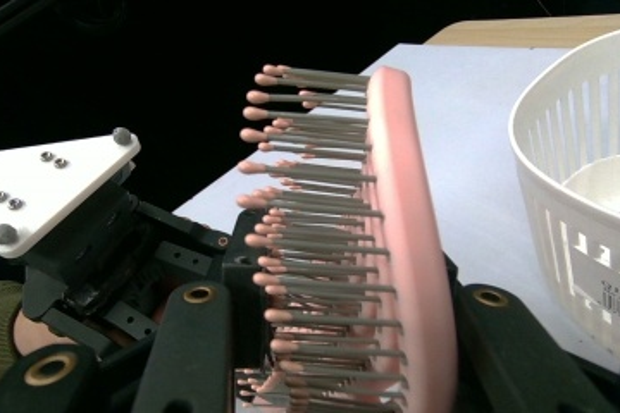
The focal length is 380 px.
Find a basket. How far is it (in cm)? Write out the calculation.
Position in the image: (581, 110)
Opposite edges: (580, 47), (580, 324)
Size in the image = 324 - 47 = 277 px
Actual size ~ 13.0 cm
Depth = focal length * actual size / size in the image = 380 * 13.0 / 277 = 17.8 cm
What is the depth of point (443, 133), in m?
0.346
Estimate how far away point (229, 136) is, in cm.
104.2
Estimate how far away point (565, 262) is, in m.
0.152
